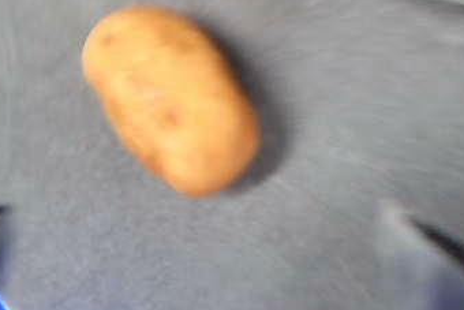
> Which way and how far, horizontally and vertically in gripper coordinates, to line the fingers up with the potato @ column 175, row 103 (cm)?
left by 1.5 centimeters and down by 2.4 centimeters
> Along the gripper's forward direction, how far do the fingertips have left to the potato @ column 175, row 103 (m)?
around 0.142 meters
